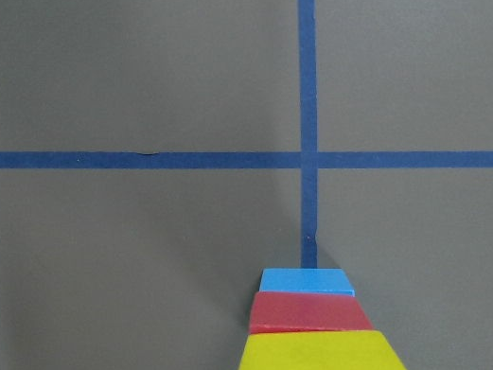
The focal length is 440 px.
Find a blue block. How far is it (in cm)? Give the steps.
Location: (276, 279)
Edge pixels: (262, 278), (350, 282)
Span in pixels = sqrt((350 - 262)^2 + (282 - 278)^2) = 88 px
True span: about 4.9 cm
Distance from the camera = focal length * true span / span in pixels = 440 * 4.9 / 88 = 24.5 cm
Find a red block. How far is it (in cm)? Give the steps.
Location: (276, 311)
Edge pixels: (251, 312), (362, 309)
Span in pixels = sqrt((362 - 251)^2 + (312 - 309)^2) = 111 px
True span: about 5.0 cm
Distance from the camera = focal length * true span / span in pixels = 440 * 5.0 / 111 = 19.8 cm
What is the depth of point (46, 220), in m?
0.264
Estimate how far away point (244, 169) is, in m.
0.264
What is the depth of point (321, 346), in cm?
15.3
